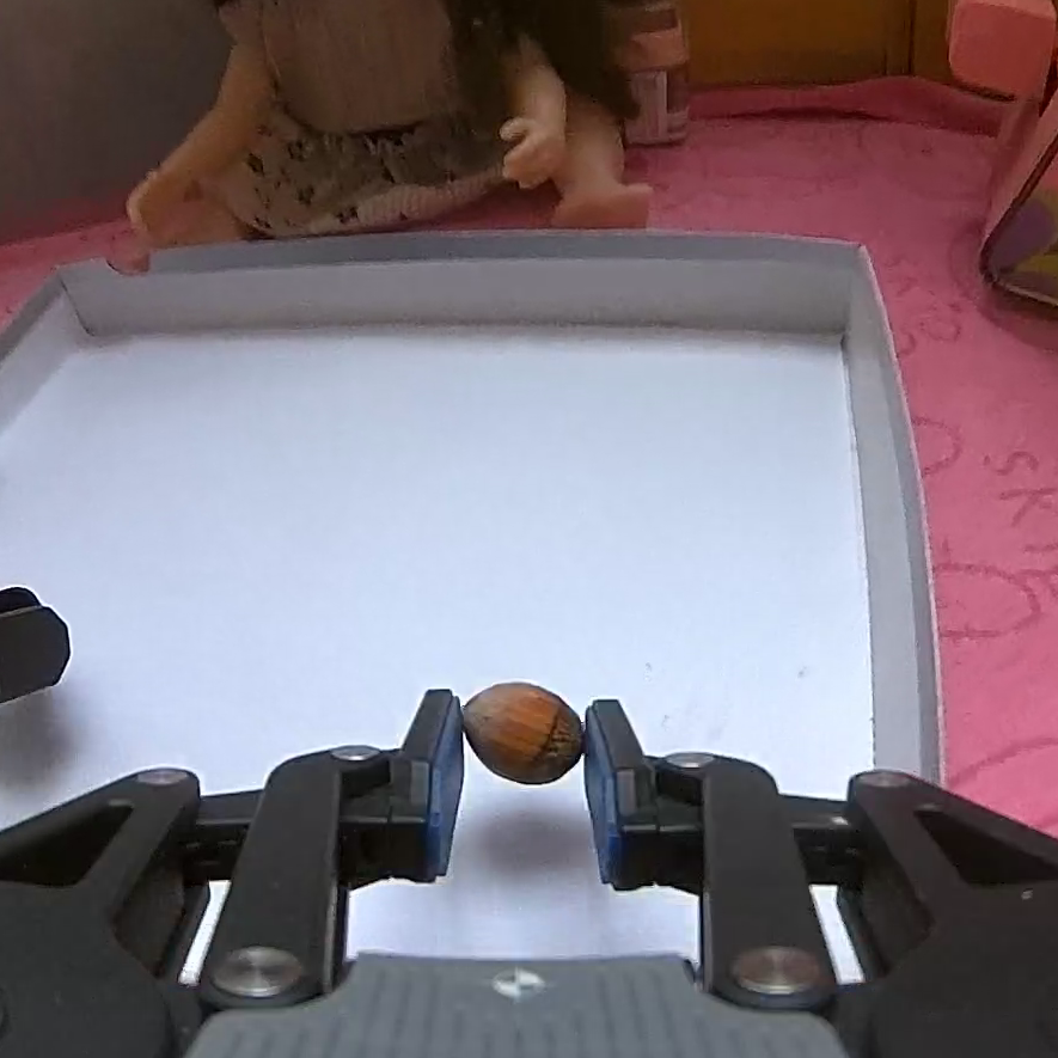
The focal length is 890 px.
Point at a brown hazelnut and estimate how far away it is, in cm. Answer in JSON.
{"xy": [523, 751], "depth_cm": 14.0}
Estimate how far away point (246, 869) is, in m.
0.071
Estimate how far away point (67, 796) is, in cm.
19.7
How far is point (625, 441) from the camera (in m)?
0.252
